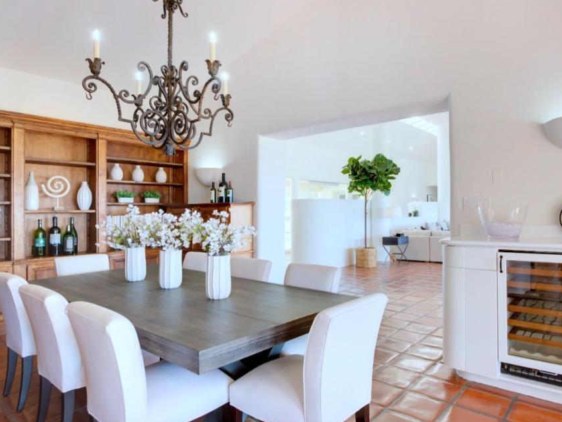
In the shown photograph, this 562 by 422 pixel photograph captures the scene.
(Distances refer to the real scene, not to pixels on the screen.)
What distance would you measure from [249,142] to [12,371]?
128 inches

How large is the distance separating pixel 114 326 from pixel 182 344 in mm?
250

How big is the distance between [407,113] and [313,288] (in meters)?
2.09

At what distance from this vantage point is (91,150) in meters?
4.65

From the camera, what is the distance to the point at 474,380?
255cm

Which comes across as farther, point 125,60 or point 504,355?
point 125,60

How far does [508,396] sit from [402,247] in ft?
19.3

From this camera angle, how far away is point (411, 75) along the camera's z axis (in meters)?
3.29

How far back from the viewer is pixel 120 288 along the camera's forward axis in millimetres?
2450

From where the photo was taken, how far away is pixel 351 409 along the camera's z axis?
158 cm

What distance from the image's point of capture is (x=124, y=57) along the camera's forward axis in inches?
164

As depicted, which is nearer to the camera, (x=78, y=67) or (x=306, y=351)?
(x=306, y=351)

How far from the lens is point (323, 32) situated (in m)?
3.97

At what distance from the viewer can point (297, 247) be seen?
23.2 feet

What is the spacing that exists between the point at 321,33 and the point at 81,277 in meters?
3.30

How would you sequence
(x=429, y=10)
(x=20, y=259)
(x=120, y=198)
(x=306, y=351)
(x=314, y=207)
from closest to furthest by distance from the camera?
(x=306, y=351), (x=429, y=10), (x=20, y=259), (x=120, y=198), (x=314, y=207)

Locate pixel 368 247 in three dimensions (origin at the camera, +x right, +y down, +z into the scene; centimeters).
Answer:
(177, 73, 731)

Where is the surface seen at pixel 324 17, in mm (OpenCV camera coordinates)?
(474, -2077, 3936)

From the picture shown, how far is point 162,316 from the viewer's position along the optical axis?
178 cm

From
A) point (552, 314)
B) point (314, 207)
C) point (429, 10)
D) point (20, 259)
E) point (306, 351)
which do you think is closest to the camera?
point (306, 351)

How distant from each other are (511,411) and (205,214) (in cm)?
373

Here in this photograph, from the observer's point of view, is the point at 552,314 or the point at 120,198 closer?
the point at 552,314

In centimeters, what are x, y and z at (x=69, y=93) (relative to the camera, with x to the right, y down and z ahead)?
(-246, -137, 446)
